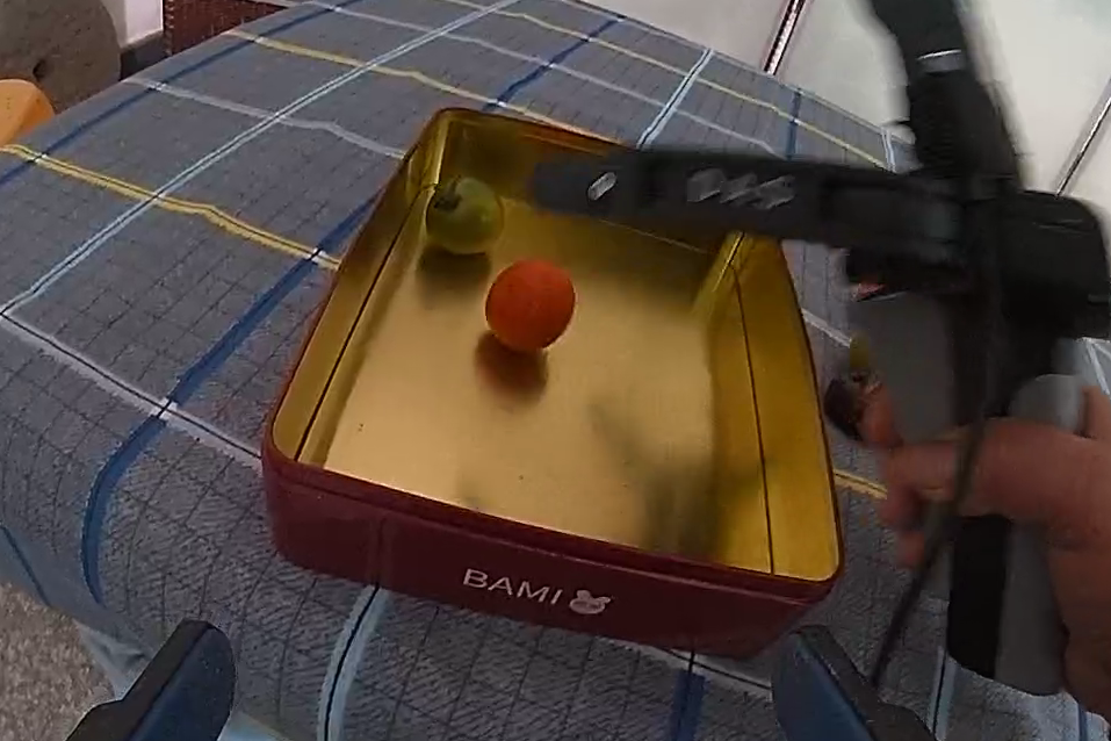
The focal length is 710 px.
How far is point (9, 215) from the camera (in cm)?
30.3
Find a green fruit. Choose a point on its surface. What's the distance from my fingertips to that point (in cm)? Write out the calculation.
Where the fingertips would meet: pixel (497, 613), depth ≈ 13.1 cm
Green fruit: pixel (461, 216), depth ≈ 31.1 cm
Ahead = object depth - fingertip depth = 31.1 - 13.1 = 18.0 cm
Right of the fingertips ≈ -1.7 cm
Down from the fingertips ≈ -13.0 cm
Total distance = √(ahead² + right² + down²) = √(18.0² + (-1.7)² + (-13.0)²) = 22.3 cm
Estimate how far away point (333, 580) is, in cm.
21.8
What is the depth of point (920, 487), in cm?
16.5
